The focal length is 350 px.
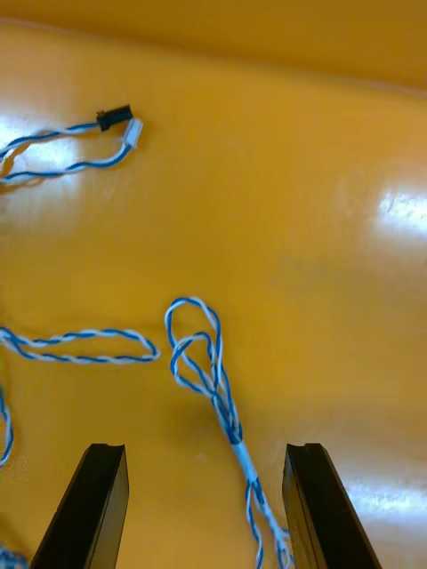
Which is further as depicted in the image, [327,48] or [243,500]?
[243,500]

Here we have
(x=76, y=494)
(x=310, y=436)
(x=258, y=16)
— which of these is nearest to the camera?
(x=76, y=494)

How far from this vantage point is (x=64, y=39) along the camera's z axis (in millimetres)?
108

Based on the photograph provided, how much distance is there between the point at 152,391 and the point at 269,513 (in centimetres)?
7.3

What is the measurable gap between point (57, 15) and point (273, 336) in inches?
4.92

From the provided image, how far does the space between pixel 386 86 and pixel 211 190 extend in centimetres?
6.5

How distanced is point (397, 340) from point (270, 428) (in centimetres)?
5.8

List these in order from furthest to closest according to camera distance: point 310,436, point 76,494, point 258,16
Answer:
1. point 310,436
2. point 258,16
3. point 76,494

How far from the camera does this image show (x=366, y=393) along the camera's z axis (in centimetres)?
13.3

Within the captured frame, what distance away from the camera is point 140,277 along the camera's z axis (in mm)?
124

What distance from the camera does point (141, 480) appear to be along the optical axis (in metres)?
0.142

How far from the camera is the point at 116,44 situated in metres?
0.108

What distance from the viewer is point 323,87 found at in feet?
0.365

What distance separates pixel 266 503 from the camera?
0.144 meters

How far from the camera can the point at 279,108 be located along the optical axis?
113 mm

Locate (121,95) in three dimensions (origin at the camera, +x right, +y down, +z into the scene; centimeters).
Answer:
(-2.7, -6.1, 11.2)

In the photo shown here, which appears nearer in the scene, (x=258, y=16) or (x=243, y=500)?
(x=258, y=16)

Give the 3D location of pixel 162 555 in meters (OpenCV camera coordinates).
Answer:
(-0.019, 0.117, 0.150)

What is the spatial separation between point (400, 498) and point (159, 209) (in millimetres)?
150

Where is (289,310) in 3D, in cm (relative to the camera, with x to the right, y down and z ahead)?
(3.0, 1.0, 12.6)

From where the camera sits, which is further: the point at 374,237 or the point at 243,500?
the point at 243,500

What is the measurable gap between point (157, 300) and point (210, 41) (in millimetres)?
85

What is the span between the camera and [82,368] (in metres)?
0.131
